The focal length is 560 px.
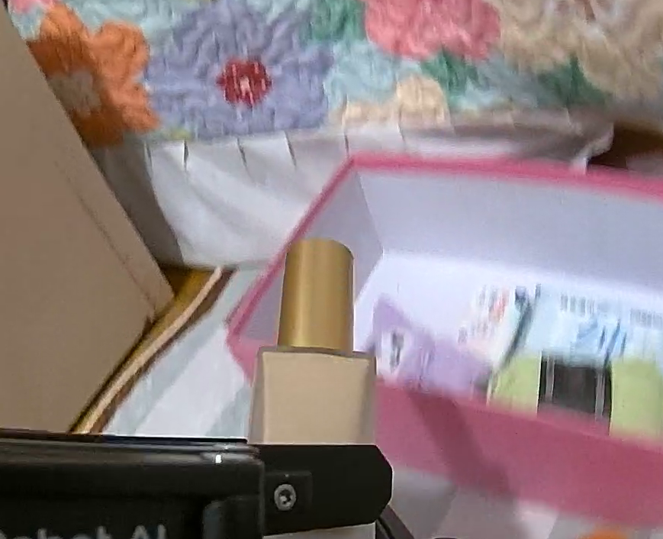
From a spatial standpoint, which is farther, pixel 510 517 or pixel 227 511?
pixel 510 517

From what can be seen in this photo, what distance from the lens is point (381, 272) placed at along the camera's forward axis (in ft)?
1.652

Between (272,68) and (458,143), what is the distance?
0.169 metres

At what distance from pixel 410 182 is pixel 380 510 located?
14.08 inches

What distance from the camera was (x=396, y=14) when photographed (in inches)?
17.14

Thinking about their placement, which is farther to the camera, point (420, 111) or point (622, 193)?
point (420, 111)

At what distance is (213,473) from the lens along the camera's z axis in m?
0.064

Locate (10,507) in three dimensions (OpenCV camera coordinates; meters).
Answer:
(-0.035, 0.024, 0.050)

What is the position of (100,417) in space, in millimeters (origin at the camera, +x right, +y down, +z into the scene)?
(-208, 127, 467)

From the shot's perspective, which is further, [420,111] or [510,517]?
[420,111]

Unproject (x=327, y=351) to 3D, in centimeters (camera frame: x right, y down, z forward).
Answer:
(-0.1, 2.1, 14.6)

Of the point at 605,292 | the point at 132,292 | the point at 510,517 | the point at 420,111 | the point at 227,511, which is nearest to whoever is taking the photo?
the point at 227,511

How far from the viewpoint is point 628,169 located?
43.3 centimetres

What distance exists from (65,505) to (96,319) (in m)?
0.468

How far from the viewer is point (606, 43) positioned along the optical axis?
315mm

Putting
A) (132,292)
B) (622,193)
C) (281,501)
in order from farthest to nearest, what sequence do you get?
(132,292)
(622,193)
(281,501)

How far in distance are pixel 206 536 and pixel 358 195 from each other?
41.7 centimetres

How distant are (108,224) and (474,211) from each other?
1.035ft

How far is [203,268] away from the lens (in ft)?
1.916

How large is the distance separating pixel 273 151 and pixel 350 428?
405 millimetres

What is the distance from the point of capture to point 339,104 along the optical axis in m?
0.483

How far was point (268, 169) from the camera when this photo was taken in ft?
1.702

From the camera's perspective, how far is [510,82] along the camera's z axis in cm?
40.2
